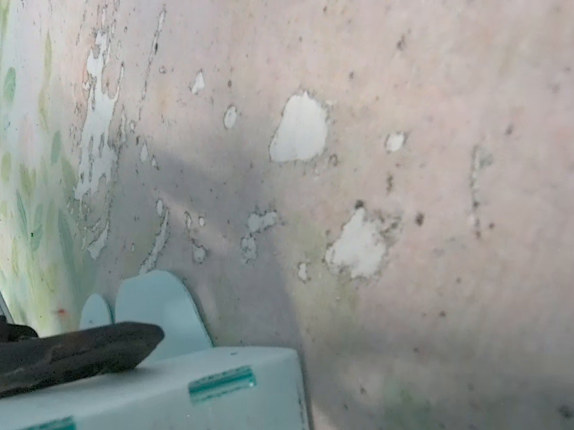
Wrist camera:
Query: Tell me the distance from the viewpoint to point [363, 249].
Result: 4.2 in
Query: Tell me the distance from the viewpoint to point [207, 127].
Result: 6.2 in
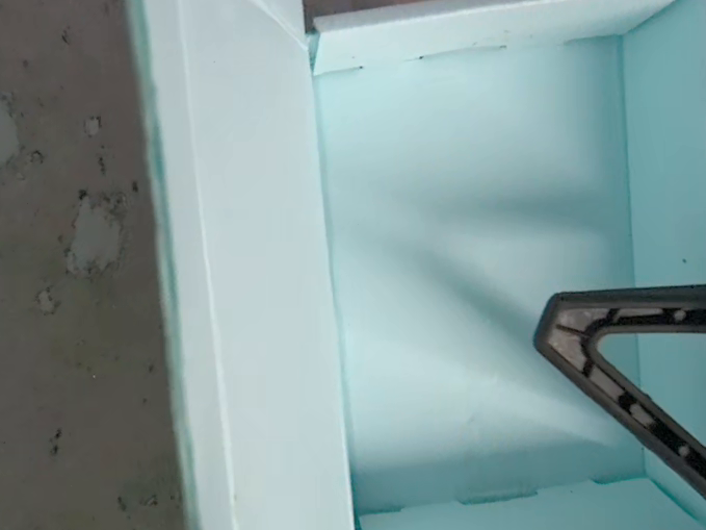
Query: Tell me the distance from the viewpoint to point [17, 56].
Result: 5.6 in
Query: Tell me the distance from the viewpoint to point [475, 380].
Result: 9.9 in
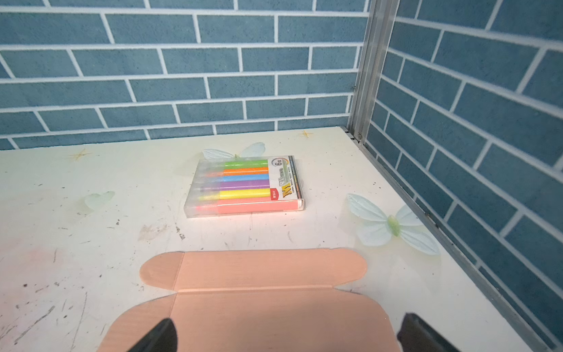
Query: Tell me the distance from the viewpoint to point [249, 147].
Result: 16.0 in
Query: Tell me the distance from the viewpoint to point [449, 111].
Result: 12.0 in
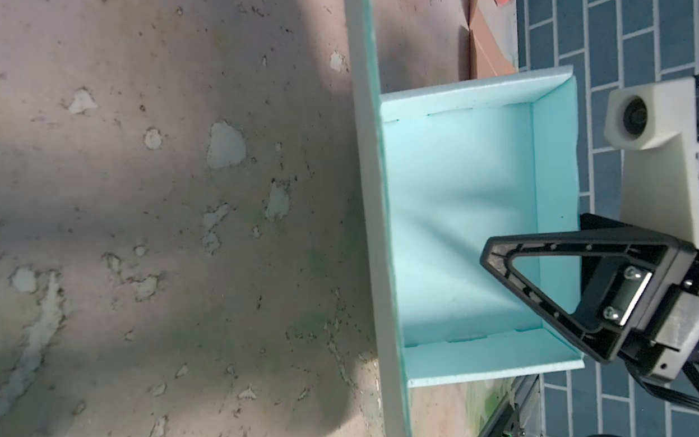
Query: Tell me the distance from the viewpoint to point [449, 132].
Result: 10.0 in
Query: Tell me the distance from the viewpoint to point [63, 41].
Result: 4.1 in
